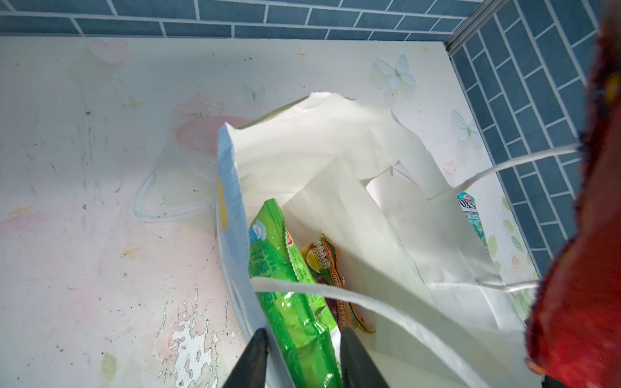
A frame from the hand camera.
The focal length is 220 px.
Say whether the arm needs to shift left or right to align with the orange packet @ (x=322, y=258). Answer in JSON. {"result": "right"}
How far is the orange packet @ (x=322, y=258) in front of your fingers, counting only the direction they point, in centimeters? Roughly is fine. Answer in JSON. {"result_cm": 19}
